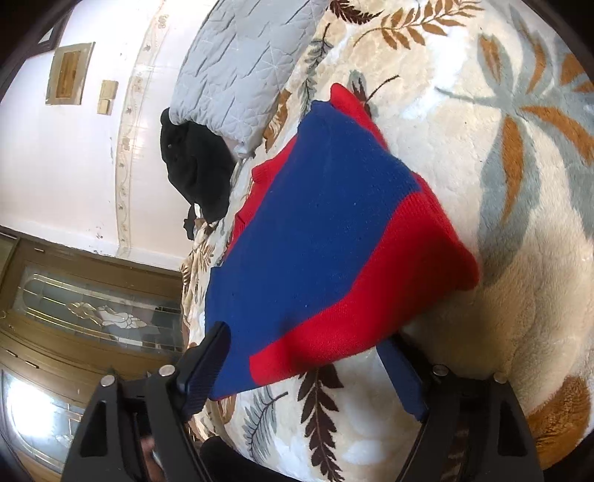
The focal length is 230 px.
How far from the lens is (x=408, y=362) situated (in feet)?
0.25

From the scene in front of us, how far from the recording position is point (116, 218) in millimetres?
1013

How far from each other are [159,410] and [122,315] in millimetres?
1451

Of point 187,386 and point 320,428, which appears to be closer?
point 187,386

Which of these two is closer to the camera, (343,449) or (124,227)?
(343,449)

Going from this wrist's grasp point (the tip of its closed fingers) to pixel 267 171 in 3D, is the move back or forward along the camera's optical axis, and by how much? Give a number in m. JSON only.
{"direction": "forward", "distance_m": 0.170}

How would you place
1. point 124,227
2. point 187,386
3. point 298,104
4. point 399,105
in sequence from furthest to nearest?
point 124,227 > point 298,104 > point 399,105 > point 187,386

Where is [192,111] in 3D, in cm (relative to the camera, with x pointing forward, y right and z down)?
(42.1, -26.1, -36.1)

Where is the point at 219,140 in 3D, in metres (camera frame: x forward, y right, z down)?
(0.542, -0.225, -0.331)

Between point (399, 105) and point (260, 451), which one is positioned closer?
point (399, 105)

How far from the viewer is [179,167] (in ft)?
2.21

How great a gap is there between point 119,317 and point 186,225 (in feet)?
2.34

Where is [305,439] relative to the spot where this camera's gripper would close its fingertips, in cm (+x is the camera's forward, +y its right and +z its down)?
(1.0, 0.3, 10.4)

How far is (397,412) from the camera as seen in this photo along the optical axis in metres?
0.09

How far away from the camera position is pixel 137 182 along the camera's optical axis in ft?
2.95

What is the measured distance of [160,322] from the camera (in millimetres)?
1223

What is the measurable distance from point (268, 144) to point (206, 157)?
273 mm

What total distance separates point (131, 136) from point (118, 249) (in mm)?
798

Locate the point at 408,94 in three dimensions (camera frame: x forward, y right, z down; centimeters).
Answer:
(11.9, 7.7, -11.9)

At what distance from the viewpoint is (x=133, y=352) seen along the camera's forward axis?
1.00 m

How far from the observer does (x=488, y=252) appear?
69 millimetres

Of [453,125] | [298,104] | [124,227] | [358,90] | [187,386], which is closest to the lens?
[187,386]

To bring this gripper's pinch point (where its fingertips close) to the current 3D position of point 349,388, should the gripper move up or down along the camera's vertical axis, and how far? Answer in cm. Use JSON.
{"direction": "down", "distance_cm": 4.0}

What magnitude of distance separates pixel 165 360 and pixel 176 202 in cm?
94.0

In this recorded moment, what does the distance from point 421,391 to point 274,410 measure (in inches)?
6.87

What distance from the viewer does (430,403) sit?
0.178ft

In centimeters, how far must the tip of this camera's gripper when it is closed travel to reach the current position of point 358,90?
22.0
